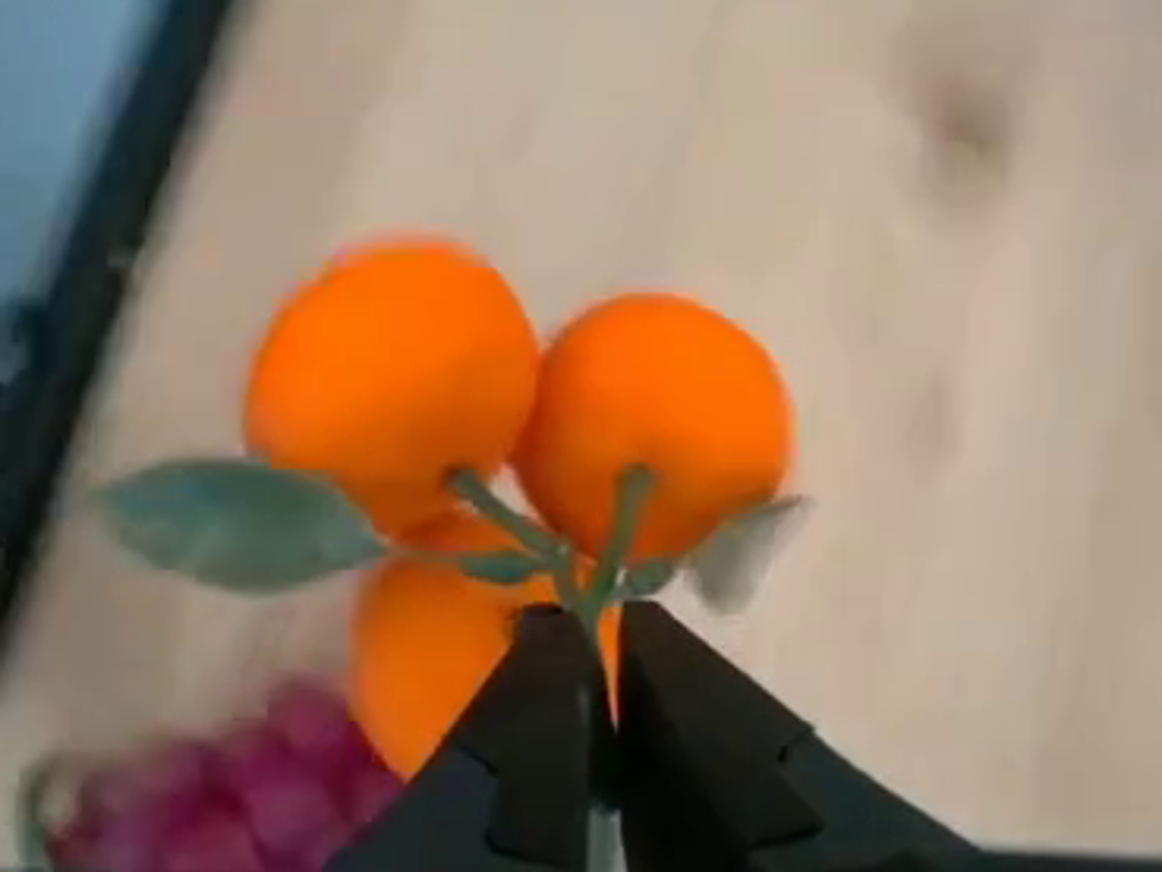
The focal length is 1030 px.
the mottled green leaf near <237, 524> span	3 centimeters
